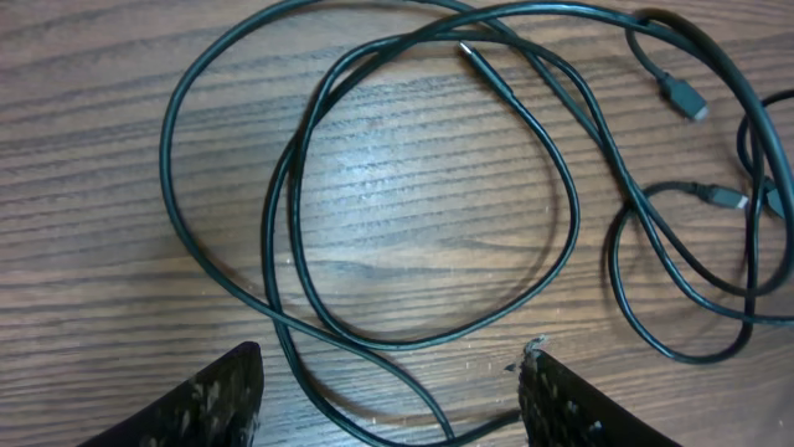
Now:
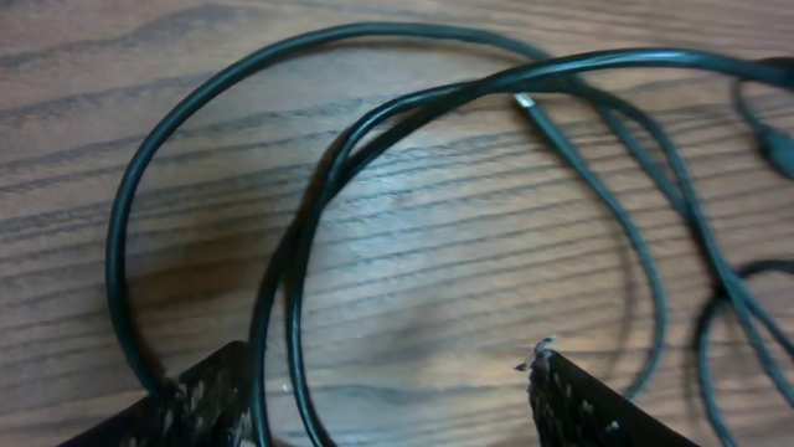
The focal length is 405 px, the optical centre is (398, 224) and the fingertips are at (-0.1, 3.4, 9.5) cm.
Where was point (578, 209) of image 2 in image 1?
[513, 135]
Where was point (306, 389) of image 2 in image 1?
[305, 263]
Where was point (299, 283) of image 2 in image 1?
[298, 182]
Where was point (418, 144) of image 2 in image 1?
[386, 82]
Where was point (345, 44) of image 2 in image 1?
[329, 4]
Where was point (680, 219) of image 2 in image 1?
[596, 146]
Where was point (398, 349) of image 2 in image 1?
[373, 236]
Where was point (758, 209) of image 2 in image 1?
[662, 141]
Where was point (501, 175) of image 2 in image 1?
[451, 107]
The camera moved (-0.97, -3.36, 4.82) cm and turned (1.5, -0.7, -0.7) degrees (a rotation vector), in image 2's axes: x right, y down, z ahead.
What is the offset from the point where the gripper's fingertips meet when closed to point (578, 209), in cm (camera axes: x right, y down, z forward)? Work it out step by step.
Match in image 1: (513, 135)
Lens distortion: small
With the camera's turn undone = (513, 135) rotated by (-1.5, 0.7, 0.7) degrees = (519, 147)
Disparity in y = 147 - 209 = -62 px
Pixels from centre = 147 - 224 = -77 px
Depth = (focal length * move down - pixels from centre * move ahead) / disparity = (405 * (-3.36) - (-77) * 4.82) / (-62) = (-1360.8 - (-371.14)) / (-62) = -989.66 / (-62) = 16.0 cm
Right of the camera = (x - centre x) * depth / focal length = (578 - 398) * 16.0 / 405 = 7.1 cm
Down from the camera = (y - centre y) * depth / focal length = (209 - 224) * 16.0 / 405 = -0.6 cm
Offset = (right, down, depth) - fingertips = (7.1, -0.6, 16.0) - (-0.1, 3.4, 9.5) = (7.2, -4.0, 6.5) cm
Between the fingers? no
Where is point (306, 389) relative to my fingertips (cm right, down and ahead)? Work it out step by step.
Match in image 1: (305, 263)
Lens distortion: small
With the camera's turn undone = (305, 263) rotated by (-1.5, 0.7, 0.7) degrees = (309, 272)
Disparity in y = 272 - 389 = -117 px
Pixels from centre = 272 - 224 = 48 px
Depth = (focal length * move down - pixels from centre * move ahead) / disparity = (405 * (-3.36) - 48 * 4.82) / (-117) = (-1360.8 - 231.36) / (-117) = -1592.16 / (-117) = 13.6 cm
Right of the camera = (x - centre x) * depth / focal length = (306 - 398) * 13.6 / 405 = -3.1 cm
Down from the camera = (y - centre y) * depth / focal length = (389 - 224) * 13.6 / 405 = 5.5 cm
Offset = (right, down, depth) - fingertips = (-3.1, 5.5, 13.6) - (-0.1, 3.4, 9.5) = (-3.0, 2.1, 4.1) cm
Between the fingers? no
